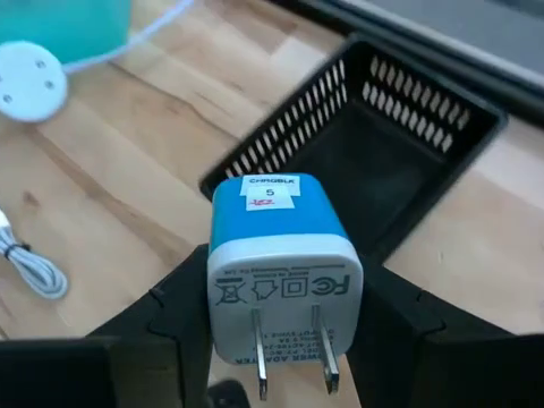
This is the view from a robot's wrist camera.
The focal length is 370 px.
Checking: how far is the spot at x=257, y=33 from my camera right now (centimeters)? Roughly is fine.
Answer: Around 34 cm.
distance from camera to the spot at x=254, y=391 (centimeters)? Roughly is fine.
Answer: The camera is 23 cm from the spot at x=254, y=391.
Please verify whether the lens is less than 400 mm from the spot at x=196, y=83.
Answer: Yes.
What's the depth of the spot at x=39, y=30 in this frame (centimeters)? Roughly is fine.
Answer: Its depth is about 31 cm.
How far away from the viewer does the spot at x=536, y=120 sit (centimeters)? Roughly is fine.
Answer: The spot at x=536, y=120 sits about 27 cm away.
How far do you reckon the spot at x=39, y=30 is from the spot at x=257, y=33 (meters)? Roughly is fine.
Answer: The distance is about 0.20 m.
